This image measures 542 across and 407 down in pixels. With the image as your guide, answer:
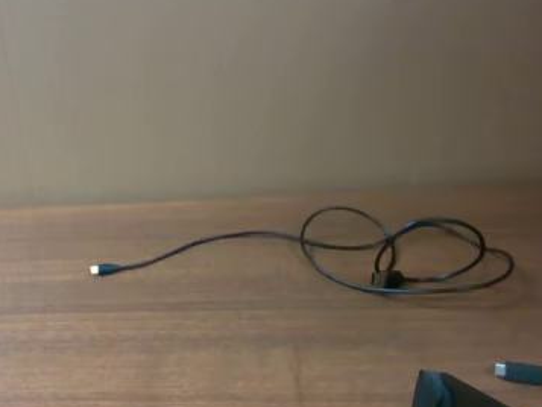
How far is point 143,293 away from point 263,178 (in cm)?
25.4

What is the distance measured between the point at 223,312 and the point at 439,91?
0.38 metres

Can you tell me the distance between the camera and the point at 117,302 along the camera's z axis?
0.42 m

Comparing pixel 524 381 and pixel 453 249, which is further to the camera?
pixel 453 249

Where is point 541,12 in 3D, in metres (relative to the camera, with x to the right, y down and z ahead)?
(0.291, -0.209, 0.600)

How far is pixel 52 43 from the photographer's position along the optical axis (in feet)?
1.74

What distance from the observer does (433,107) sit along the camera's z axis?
24.63 inches

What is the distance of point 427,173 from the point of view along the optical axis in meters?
0.66

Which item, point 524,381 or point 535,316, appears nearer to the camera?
point 524,381

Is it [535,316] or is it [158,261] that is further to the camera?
[158,261]

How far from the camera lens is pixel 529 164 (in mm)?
673

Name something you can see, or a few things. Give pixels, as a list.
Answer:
- thin dark knotted cables (395, 265)

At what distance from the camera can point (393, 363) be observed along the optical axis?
367mm

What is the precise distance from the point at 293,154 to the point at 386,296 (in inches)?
9.61

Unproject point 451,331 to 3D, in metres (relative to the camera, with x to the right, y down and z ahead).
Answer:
(0.135, 0.098, 0.401)

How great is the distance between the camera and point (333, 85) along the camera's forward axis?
59.8cm

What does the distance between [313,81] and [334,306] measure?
0.928 feet

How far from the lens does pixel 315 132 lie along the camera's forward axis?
0.62 m
